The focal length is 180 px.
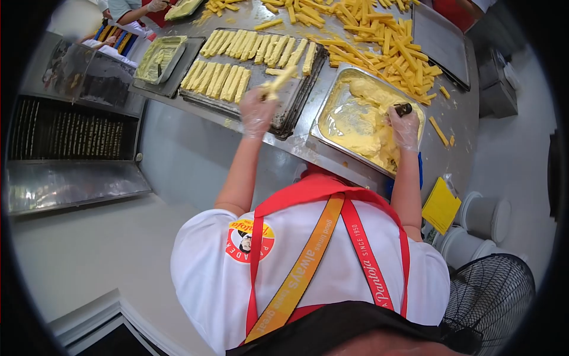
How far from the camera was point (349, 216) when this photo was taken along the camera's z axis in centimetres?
25.4

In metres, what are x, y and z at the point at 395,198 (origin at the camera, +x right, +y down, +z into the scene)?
(0.266, 0.054, 0.374)

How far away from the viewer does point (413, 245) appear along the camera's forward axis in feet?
0.69

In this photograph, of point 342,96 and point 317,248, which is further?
point 342,96

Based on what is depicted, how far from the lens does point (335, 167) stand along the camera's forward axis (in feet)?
1.79

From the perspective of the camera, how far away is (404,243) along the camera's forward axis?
21.6 centimetres

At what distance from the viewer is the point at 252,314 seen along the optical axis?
0.13m

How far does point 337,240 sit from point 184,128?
64.31 inches

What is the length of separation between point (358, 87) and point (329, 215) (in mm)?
428

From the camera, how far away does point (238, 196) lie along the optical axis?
421mm

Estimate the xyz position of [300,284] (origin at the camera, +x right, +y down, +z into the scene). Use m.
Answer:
(0.017, 0.112, 0.163)

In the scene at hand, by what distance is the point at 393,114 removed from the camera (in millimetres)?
365

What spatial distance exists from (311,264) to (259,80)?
54.0cm

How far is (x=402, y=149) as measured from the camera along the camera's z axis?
0.36 m

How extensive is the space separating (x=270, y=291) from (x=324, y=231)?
0.11m

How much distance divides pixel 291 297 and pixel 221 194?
327 millimetres

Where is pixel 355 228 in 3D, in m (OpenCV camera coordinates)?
(0.100, 0.075, 0.235)

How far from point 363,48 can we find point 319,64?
0.626 feet

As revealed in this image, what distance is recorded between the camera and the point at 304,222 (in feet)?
0.78
